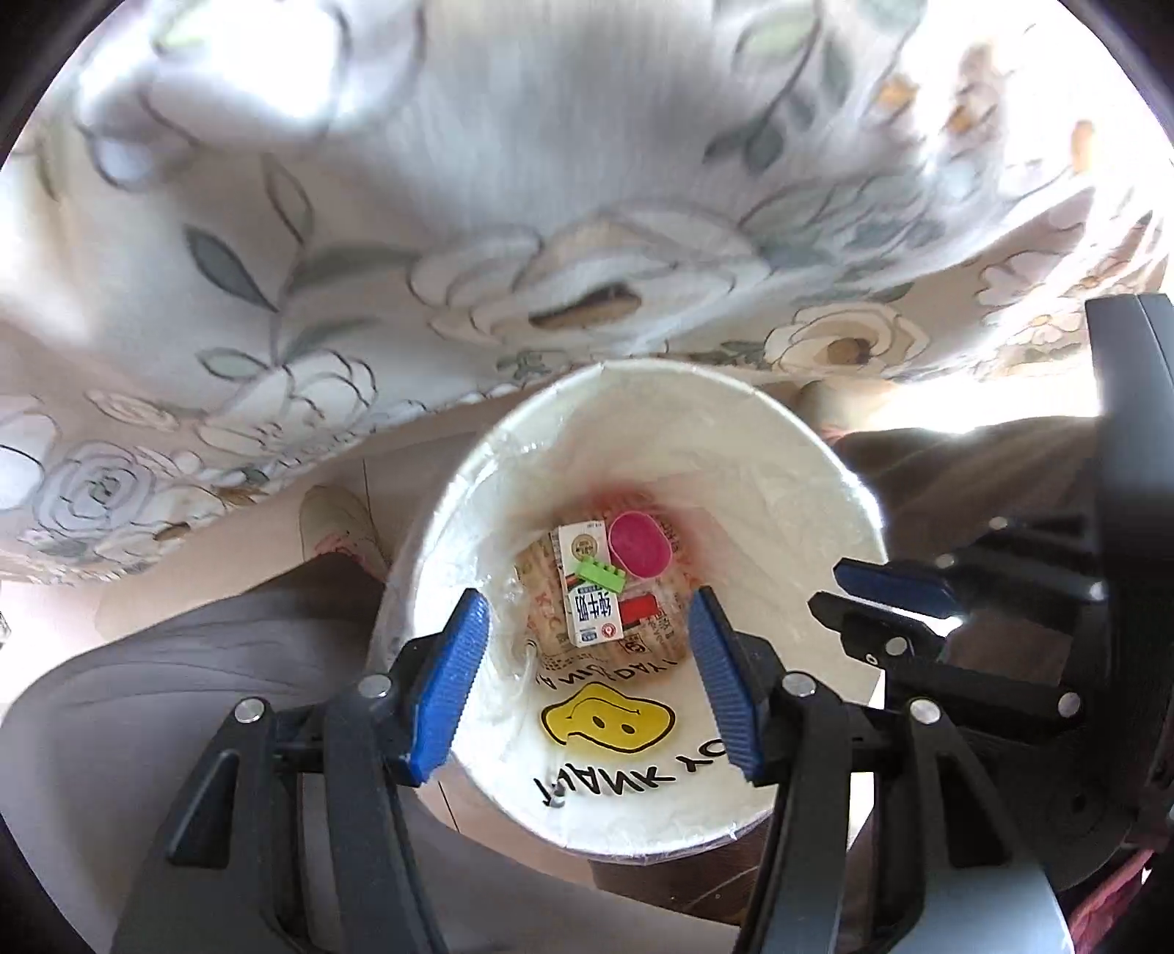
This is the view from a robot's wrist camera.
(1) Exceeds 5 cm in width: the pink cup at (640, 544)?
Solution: Yes
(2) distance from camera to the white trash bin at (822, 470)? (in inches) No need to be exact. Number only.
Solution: 8
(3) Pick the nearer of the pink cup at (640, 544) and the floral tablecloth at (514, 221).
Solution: floral tablecloth
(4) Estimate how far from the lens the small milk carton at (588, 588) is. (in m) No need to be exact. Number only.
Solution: 0.42
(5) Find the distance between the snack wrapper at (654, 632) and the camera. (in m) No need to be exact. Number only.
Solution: 0.42
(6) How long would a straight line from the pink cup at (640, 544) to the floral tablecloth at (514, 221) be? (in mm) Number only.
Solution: 383
